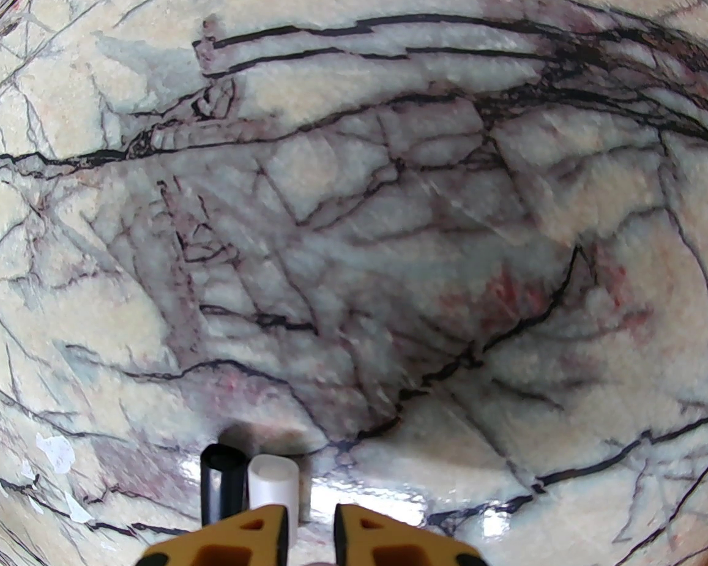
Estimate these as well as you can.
The scene depth at the point at (534, 432) is 10.3 centimeters.
The straight-line distance between the point at (341, 139) and the point at (534, 432) is 9.8 centimeters.
The camera's distance to the point at (341, 139) is greater than its distance to the point at (388, 562) by 4.1 centimeters.
In terms of distance to the camera, between the point at (89, 435) and the point at (596, 417) the larger belongs to the point at (89, 435).
